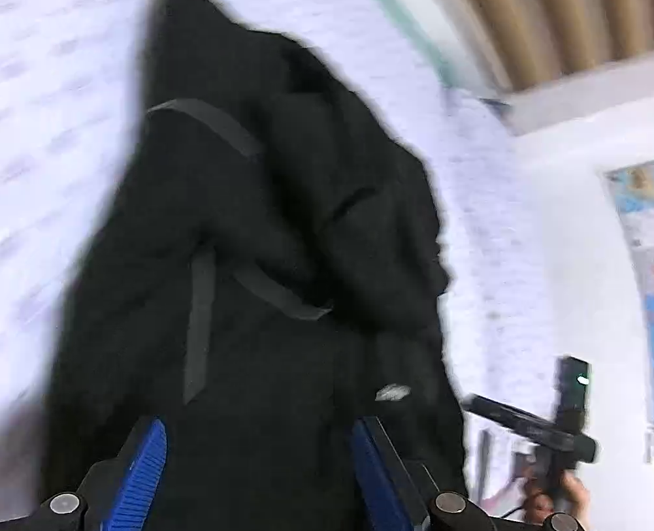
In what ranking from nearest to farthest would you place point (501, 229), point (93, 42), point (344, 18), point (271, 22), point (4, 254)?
point (4, 254) < point (93, 42) < point (271, 22) < point (344, 18) < point (501, 229)

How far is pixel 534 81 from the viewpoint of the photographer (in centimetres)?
119.0

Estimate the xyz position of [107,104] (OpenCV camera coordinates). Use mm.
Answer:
(-178, -143, 289)

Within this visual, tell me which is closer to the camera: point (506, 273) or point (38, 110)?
point (38, 110)

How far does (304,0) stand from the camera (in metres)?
0.647

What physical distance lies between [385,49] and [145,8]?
26.87 inches

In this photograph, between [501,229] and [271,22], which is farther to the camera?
[501,229]

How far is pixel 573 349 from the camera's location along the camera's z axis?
3.779 feet

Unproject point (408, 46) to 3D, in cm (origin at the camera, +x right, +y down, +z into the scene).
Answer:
(25.0, -62.7, 102.7)

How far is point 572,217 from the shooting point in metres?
1.217

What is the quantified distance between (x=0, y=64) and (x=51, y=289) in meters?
0.188

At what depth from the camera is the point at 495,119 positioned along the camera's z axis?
4.088 ft

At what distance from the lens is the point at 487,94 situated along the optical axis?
129.2 centimetres

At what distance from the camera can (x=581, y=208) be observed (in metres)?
1.198

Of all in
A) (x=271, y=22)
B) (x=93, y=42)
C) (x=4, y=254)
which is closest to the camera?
(x=4, y=254)

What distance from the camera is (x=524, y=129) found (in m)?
1.228

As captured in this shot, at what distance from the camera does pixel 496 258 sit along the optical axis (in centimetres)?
100.6

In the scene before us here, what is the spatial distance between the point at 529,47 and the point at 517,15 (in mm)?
136

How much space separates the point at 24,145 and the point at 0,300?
4.51 inches

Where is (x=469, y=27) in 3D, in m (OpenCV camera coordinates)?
(0.462, -0.739, 1.045)

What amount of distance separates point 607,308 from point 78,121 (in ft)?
4.700

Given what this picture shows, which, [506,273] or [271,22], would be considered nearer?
[271,22]

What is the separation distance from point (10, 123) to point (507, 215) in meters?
1.175
